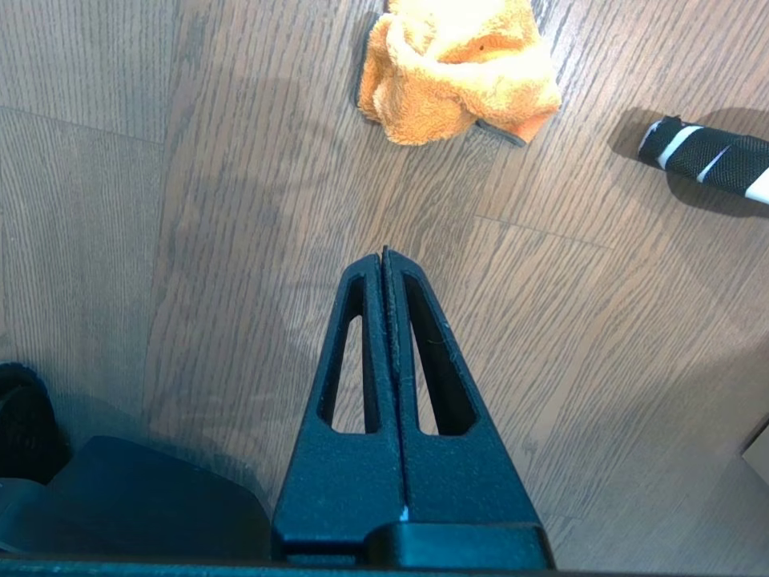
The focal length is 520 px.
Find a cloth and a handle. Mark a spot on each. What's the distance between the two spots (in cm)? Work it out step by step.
Cloth: at (457, 73), depth ~ 30.5 cm
Handle: at (706, 155), depth ~ 31.5 cm
Offset across the image ~ 16.3 cm
Depth offset = 31.5 - 30.5 = 1.0 cm
Total distance = sqrt(offset across the image**2 + depth offset**2) = sqrt(16.3**2 + 1.0**2) = 16.3 cm
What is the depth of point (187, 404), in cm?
52.1
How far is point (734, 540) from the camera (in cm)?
57.2
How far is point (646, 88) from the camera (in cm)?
37.3
